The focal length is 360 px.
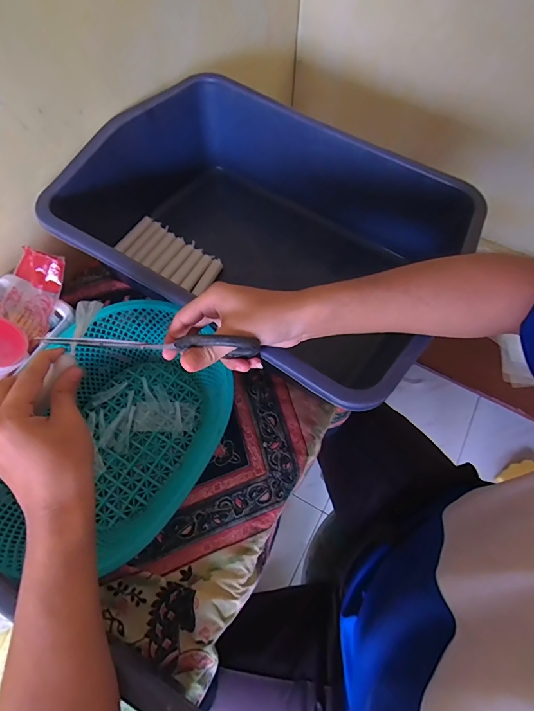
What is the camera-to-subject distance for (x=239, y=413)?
49.6cm

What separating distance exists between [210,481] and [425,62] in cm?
107.3

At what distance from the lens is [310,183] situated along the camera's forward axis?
1.954 feet

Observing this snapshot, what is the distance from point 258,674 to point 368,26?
1.31 meters

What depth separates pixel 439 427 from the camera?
1.24 meters

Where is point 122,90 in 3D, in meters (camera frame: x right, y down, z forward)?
(-0.204, -0.373, 0.512)

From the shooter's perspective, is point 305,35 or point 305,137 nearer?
point 305,137

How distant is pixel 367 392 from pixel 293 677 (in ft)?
1.31

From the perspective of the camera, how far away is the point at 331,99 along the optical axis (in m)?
1.00

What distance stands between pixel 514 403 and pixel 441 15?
0.88 meters

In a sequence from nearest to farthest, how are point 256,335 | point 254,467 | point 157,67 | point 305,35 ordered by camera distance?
point 256,335
point 254,467
point 157,67
point 305,35

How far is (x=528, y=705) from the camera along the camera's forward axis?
176 millimetres

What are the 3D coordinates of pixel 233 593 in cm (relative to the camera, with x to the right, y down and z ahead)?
(-3.7, 26.9, 41.0)

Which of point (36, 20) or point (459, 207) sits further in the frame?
point (459, 207)

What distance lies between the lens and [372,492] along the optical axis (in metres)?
0.59

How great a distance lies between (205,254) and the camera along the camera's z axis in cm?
59.2

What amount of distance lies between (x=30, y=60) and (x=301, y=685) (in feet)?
2.64

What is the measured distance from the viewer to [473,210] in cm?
48.4

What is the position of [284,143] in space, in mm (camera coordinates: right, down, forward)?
(27, -338, 577)

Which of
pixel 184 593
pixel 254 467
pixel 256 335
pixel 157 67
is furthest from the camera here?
pixel 157 67

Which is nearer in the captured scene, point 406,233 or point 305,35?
point 406,233

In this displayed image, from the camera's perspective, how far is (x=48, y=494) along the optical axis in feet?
0.88

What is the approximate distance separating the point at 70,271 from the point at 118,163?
0.589 feet
